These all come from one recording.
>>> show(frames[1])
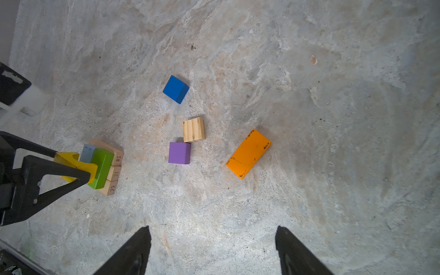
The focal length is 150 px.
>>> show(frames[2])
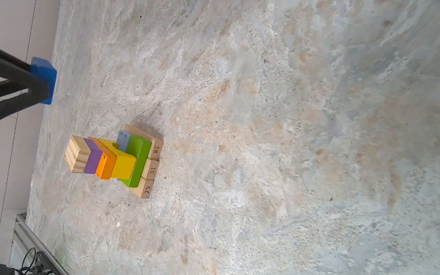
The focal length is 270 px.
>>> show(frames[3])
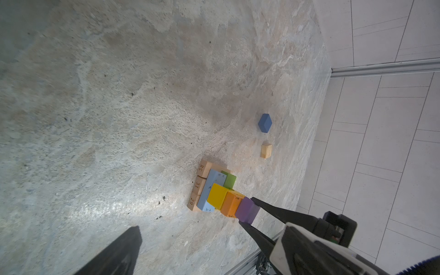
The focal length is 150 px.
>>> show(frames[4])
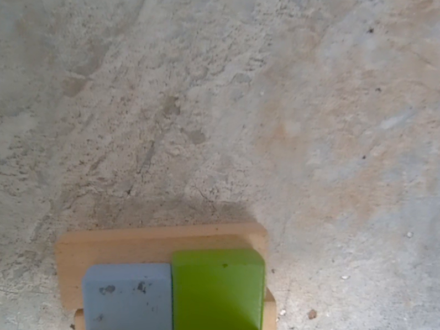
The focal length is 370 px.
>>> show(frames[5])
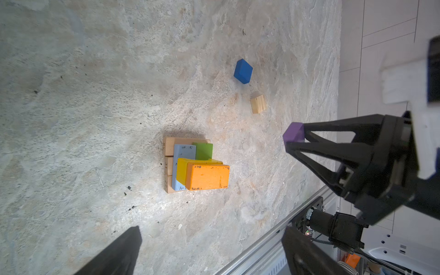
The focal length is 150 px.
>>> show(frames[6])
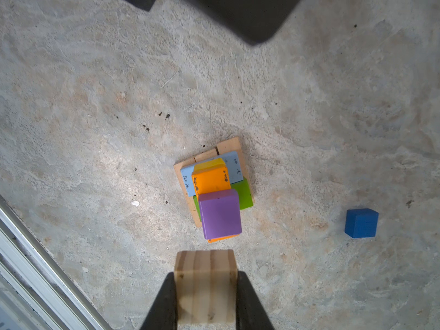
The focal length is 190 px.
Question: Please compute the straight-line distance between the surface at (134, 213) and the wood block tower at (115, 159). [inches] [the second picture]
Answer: 3.7 in

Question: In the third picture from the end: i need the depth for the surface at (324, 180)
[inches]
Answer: 5.8 in

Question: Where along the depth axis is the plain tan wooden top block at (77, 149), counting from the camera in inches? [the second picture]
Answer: 10.6 in

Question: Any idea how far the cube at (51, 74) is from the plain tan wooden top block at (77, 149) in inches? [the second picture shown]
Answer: 3.5 in

